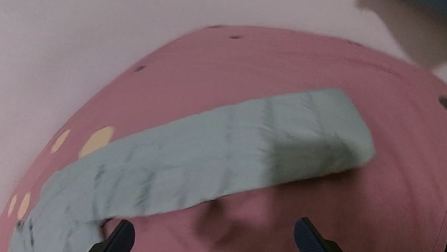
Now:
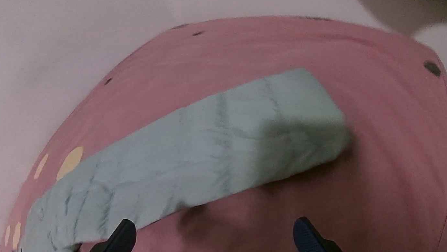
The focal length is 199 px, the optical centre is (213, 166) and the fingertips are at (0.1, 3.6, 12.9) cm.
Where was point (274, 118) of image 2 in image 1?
[316, 128]
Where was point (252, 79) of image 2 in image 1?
[294, 90]
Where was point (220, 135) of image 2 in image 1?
[268, 136]
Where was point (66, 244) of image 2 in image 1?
[91, 219]
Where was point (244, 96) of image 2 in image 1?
[290, 104]
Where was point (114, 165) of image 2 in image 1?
[151, 148]
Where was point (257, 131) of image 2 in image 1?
[301, 136]
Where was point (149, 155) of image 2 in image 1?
[194, 144]
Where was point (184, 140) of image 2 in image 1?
[232, 135]
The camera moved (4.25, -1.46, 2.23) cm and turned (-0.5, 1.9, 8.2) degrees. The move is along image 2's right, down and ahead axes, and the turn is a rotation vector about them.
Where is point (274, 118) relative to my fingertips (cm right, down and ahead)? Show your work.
Same point in image 1: (316, 128)
Lens distortion: too large to triangulate
Depth by eye ≈ 17.8 cm
Right of the camera ≈ 5.8 cm
Down from the camera ≈ -4.5 cm
From the fingertips = (right, down, depth) - fingertips = (5.8, -4.5, 17.8) - (0.1, 3.6, 12.9) = (5.7, -8.1, 4.9) cm
If I closed now, would that point be between the fingertips? no
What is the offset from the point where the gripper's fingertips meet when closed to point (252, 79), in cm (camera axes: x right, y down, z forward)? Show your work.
Same point in image 1: (294, 90)
Lens distortion: too large to triangulate
Depth by eye ≈ 26.9 cm
Right of the camera ≈ 5.7 cm
Down from the camera ≈ -12.9 cm
From the fingertips = (right, down, depth) - fingertips = (5.7, -12.9, 26.9) - (0.1, 3.6, 12.9) = (5.6, -16.5, 14.0) cm
If I closed now, would that point be between the fingertips? no
